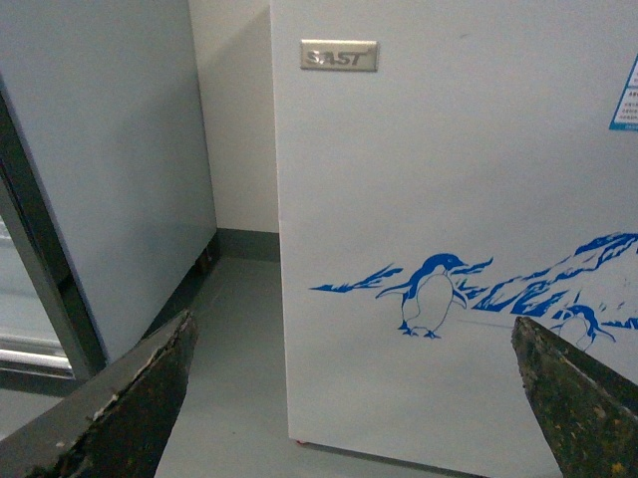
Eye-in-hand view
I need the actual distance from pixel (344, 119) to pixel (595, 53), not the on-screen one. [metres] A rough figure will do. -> About 0.21 m.
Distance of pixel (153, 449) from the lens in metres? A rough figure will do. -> About 0.08 m.
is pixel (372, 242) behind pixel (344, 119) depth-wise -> Yes.
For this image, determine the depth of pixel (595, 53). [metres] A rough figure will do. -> About 0.32 m.
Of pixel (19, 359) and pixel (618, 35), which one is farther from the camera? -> Pixel (19, 359).
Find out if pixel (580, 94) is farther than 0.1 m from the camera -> Yes.
